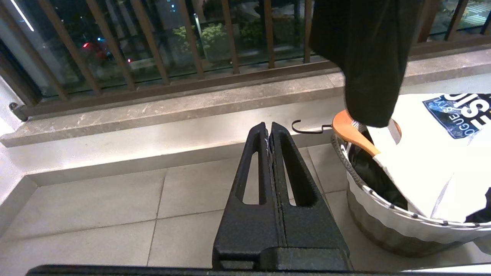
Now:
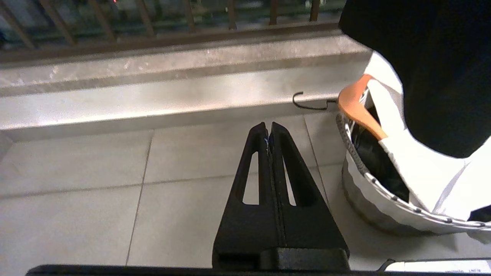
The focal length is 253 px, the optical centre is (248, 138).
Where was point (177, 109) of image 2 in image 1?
[189, 147]
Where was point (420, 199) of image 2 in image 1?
[416, 206]
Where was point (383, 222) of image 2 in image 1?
[390, 239]
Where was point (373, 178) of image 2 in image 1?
[370, 190]
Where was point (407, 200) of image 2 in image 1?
[406, 209]
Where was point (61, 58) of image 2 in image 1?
[88, 107]
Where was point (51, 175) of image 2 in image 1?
[71, 215]
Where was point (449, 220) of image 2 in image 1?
[445, 222]
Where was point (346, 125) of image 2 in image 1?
[341, 145]
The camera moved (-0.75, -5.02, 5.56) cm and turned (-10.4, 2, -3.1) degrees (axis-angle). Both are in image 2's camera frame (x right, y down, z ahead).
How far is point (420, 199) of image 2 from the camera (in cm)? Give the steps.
In image 1: (416, 206)
Lens distortion: small
With the camera's turn undone = (416, 206) rotated by (10.4, -2, 3.1) degrees = (396, 166)
Disparity in y = 166 − 199 = -33 px
Pixels from centre = 166 − 138 = 28 px
Depth = (focal length × move down − pixels from centre × move ahead) ÷ disparity = (253 × (-5.02) − 28 × 5.56) ÷ (-33) = (-1270.06 − 155.68) ÷ (-33) = -1425.74 ÷ (-33) = 43.2 cm
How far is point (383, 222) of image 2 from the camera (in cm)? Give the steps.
In image 1: (390, 239)
Lens distortion: small
With the camera's turn undone = (390, 239) rotated by (10.4, -2, 3.1) degrees = (367, 194)
Disparity in y = 194 − 222 = -28 px
Pixels from centre = 194 − 138 = 56 px
Depth = (focal length × move down − pixels from centre × move ahead) ÷ disparity = (253 × (-5.02) − 56 × 5.56) ÷ (-28) = (-1270.06 − 311.36) ÷ (-28) = -1581.42 ÷ (-28) = 56.5 cm
